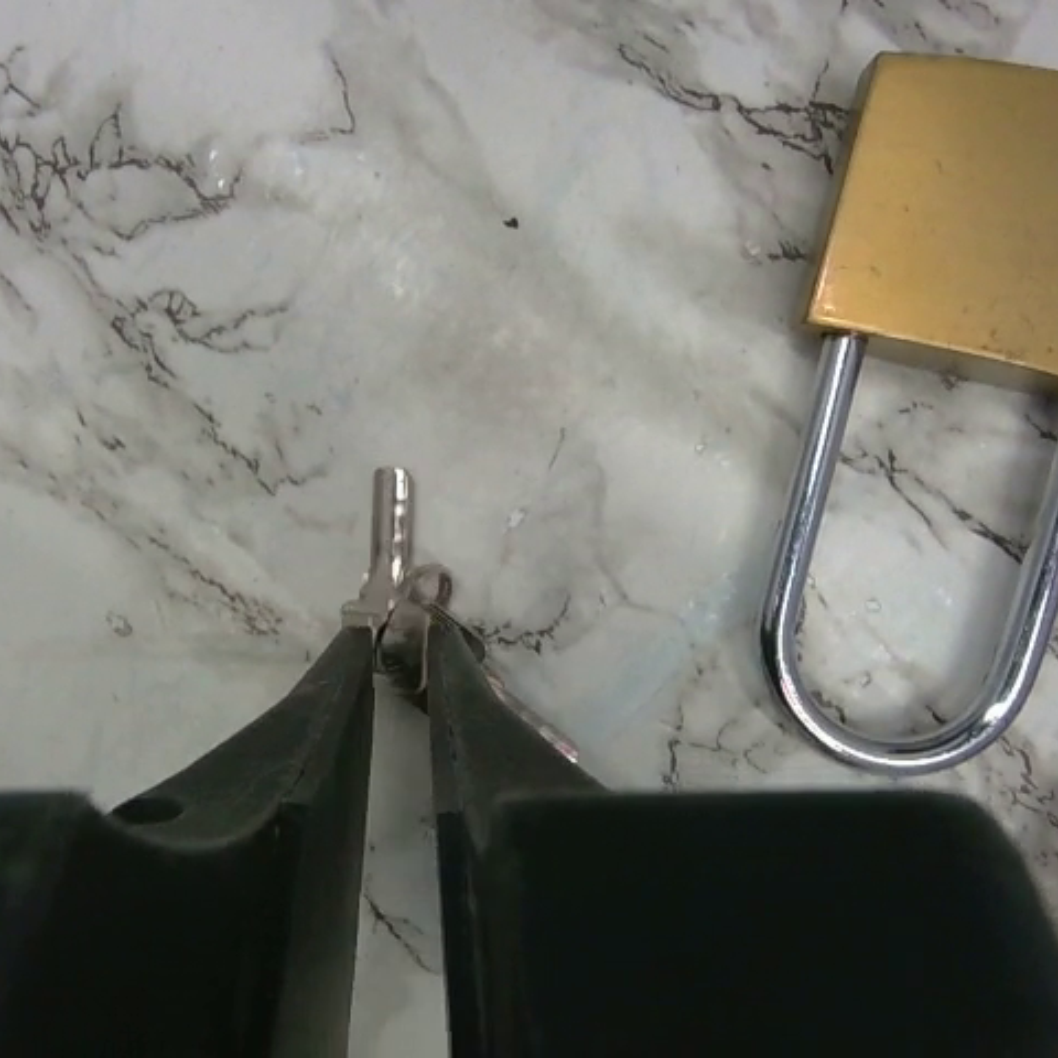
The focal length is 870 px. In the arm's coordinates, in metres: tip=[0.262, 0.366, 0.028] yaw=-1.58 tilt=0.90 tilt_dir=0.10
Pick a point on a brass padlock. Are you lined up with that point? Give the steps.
Brass padlock: at (981, 236)
Going straight down, the gripper lands at: (413, 639)
Offset right in the image ≈ 0.093 m
Offset up in the image ≈ 0.065 m
Image right, in the arm's axes = (cos(yaw), sin(yaw)) = (cos(-1.58), sin(-1.58)) = (-0.009, -1.000)
Image up, in the arm's axes = (-sin(yaw), cos(yaw)) = (1.000, -0.009)
Move = offset right × image right + offset up × image up = 0.093 × (-0.009, -1.000) + 0.065 × (1.000, -0.009) = (0.064, -0.094) m
Target = tip + move = (0.262, 0.366) + (0.064, -0.094) = (0.326, 0.272) m
Length of the move = √(0.064² + (-0.094)²) = 0.114 m
Lined up (within 0.02 m)? 0.114 ≥ 0.02, so no
